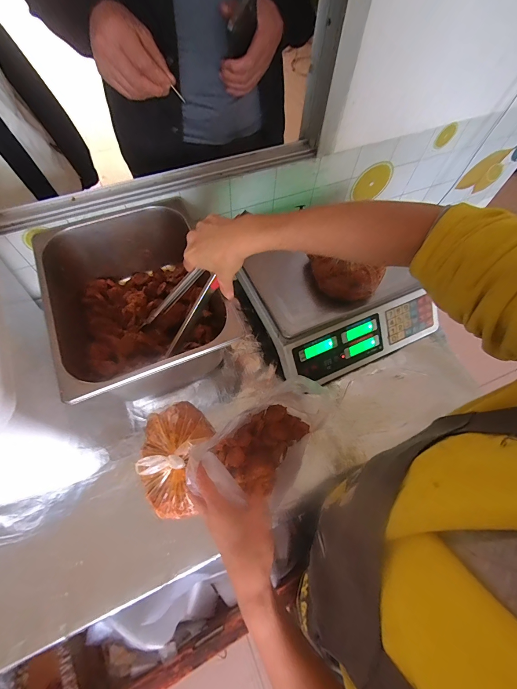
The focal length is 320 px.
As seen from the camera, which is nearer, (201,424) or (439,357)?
(201,424)

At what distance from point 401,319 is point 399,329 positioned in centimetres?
2.1

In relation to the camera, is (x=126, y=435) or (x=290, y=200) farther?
(x=290, y=200)

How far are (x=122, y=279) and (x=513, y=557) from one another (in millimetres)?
719

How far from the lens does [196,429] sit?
51.2 cm

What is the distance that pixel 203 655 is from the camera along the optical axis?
48.0 centimetres

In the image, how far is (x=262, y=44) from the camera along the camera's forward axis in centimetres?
59.0

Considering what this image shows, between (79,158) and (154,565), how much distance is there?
1.105 meters

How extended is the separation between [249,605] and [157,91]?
0.699 meters

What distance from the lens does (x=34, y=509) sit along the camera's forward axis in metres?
0.497

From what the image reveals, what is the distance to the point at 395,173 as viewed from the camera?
2.813 ft

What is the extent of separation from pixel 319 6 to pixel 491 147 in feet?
2.600

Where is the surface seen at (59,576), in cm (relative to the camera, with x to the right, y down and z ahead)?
(-29.0, 33.9, 46.2)

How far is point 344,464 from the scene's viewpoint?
0.542 meters

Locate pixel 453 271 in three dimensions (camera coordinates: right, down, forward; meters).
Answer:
(0.179, -0.067, 0.292)

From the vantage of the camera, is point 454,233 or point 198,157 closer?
point 454,233

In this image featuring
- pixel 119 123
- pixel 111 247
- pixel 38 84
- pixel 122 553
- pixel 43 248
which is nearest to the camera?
pixel 122 553

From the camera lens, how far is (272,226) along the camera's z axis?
37.0cm

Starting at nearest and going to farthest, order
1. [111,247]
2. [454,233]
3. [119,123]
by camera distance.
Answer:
[454,233] < [111,247] < [119,123]

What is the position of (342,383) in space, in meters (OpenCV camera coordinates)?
(0.163, 0.076, 0.618)

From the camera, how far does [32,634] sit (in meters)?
0.436

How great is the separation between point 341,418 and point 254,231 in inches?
14.62

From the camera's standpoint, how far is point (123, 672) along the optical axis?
53.3cm
